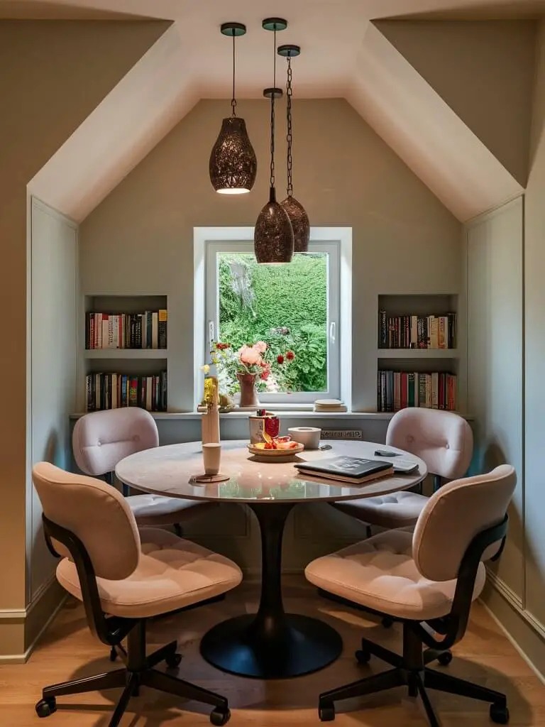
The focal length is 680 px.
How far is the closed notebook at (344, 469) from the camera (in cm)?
242.6
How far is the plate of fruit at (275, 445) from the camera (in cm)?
274.3
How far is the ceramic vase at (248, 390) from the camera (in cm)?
374.0
